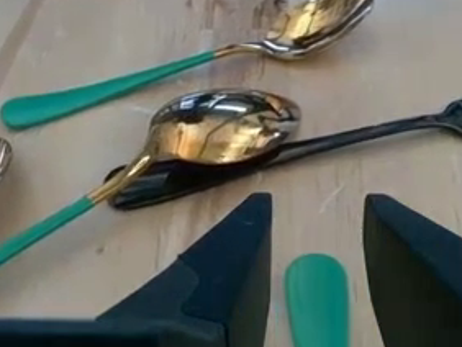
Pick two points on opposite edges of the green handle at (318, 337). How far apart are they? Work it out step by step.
Real size ≈ 1.6 cm
Edges: (293, 340), (347, 335)
Apparent size = √((347 − 293)² + (340 − 335)²) = 54 px
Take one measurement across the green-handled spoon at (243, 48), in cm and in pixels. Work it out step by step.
Real size ≈ 17.0 cm
Edges: (11, 128), (372, 4)
Apparent size = √((372 − 11)² + (128 − 4)²) = 382 px
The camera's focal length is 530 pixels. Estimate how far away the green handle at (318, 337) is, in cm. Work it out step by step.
Distance = focal length × real size ÷ apparent size = 530 × 1.6 ÷ 54 = 15.7 cm
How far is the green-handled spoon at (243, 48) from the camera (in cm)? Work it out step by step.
Distance = focal length × real size ÷ apparent size = 530 × 17.0 ÷ 382 = 23.6 cm
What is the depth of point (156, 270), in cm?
17.9
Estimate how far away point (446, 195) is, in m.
0.196
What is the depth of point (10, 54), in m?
0.256
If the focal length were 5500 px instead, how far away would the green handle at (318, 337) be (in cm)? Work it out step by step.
Distance = focal length × real size ÷ apparent size = 5500 × 1.6 ÷ 54 = 163.0 cm
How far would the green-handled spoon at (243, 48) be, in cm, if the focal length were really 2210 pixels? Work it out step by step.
Distance = focal length × real size ÷ apparent size = 2210 × 17.0 ÷ 382 = 98.4 cm
